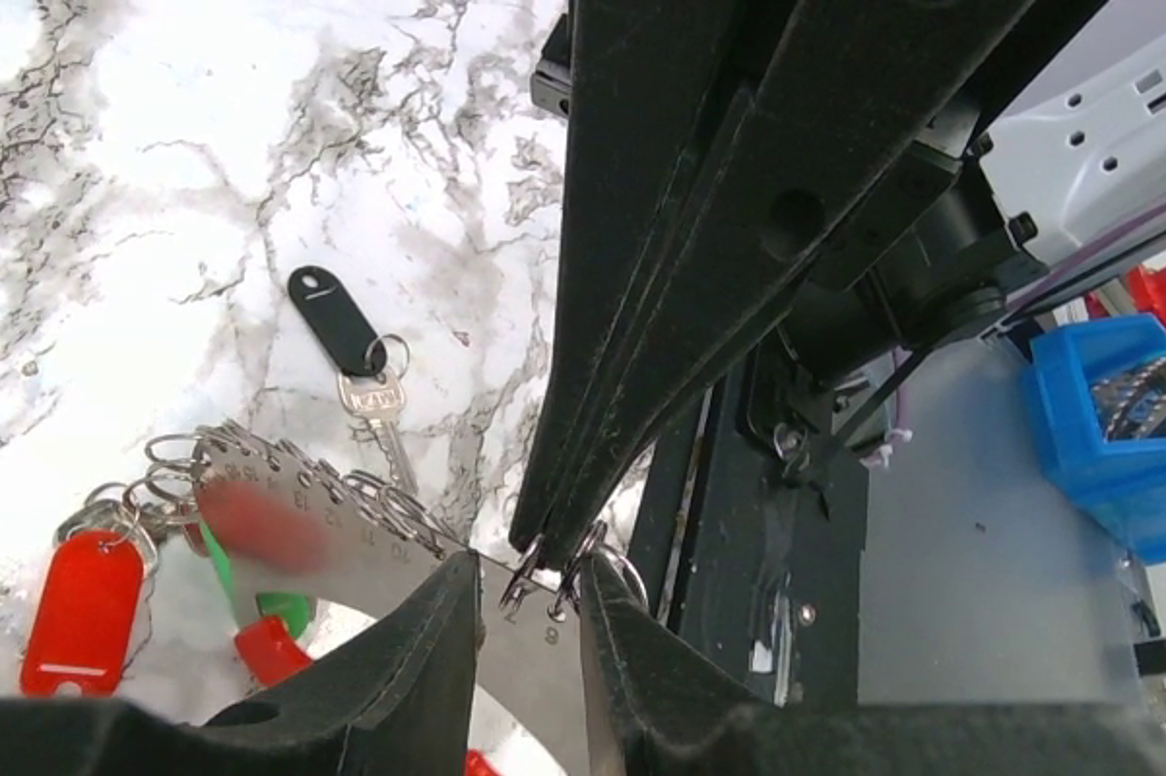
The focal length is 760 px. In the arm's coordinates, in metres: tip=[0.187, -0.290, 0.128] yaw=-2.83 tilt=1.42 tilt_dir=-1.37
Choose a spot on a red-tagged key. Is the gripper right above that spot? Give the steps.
Red-tagged key: pixel (86, 610)
Spot straight below the gripper: (527, 570)
Error right in the picture ~ -0.068 m
Error up in the picture ~ 0.008 m (measured in the arm's xy plane; from this camera angle, the point appears below the landing spot)
Picture right, in the arm's axes = (cos(yaw), sin(yaw)) = (cos(-2.83), sin(-2.83)) = (-0.952, -0.307)
Picture up, in the arm's axes = (-sin(yaw), cos(yaw)) = (0.307, -0.952)
Move = error right * picture right + error up * picture up = -0.068 * (-0.952, -0.307) + 0.008 * (0.307, -0.952) = (0.067, 0.013) m
Goal = tip + move = (0.187, -0.290) + (0.067, 0.013) = (0.254, -0.277) m
Length of the move = sqrt(0.067**2 + 0.013**2) = 0.068 m
Lined up (within 0.02 m)? 0.068 >= 0.02, so no
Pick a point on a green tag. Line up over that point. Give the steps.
Green tag: pixel (293, 610)
Spot straight below the gripper: (527, 570)
Error right in the picture ~ -0.018 m
Error up in the picture ~ 0.014 m (measured in the arm's xy plane; from this camera angle, the point appears below the landing spot)
Picture right, in the arm's axes = (cos(yaw), sin(yaw)) = (cos(-2.83), sin(-2.83)) = (-0.952, -0.307)
Picture up, in the arm's axes = (-sin(yaw), cos(yaw)) = (0.307, -0.952)
Move = error right * picture right + error up * picture up = -0.018 * (-0.952, -0.307) + 0.014 * (0.307, -0.952) = (0.021, -0.008) m
Goal = tip + move = (0.187, -0.290) + (0.021, -0.008) = (0.208, -0.298) m
Length of the move = sqrt(0.021**2 + (-0.008)**2) = 0.022 m
Lined up already (within 0.02 m)? 0.022 >= 0.02, so no
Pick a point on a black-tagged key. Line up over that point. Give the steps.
Black-tagged key: pixel (319, 295)
Spot straight below the gripper: (527, 570)
Error right in the picture ~ -0.026 m
Error up in the picture ~ 0.139 m
Picture right, in the arm's axes = (cos(yaw), sin(yaw)) = (cos(-2.83), sin(-2.83)) = (-0.952, -0.307)
Picture up, in the arm's axes = (-sin(yaw), cos(yaw)) = (0.307, -0.952)
Move = error right * picture right + error up * picture up = -0.026 * (-0.952, -0.307) + 0.139 * (0.307, -0.952) = (0.067, -0.124) m
Goal = tip + move = (0.187, -0.290) + (0.067, -0.124) = (0.254, -0.414) m
Length of the move = sqrt(0.067**2 + (-0.124)**2) = 0.141 m
Lined up already (within 0.02 m)? 0.141 >= 0.02, so no
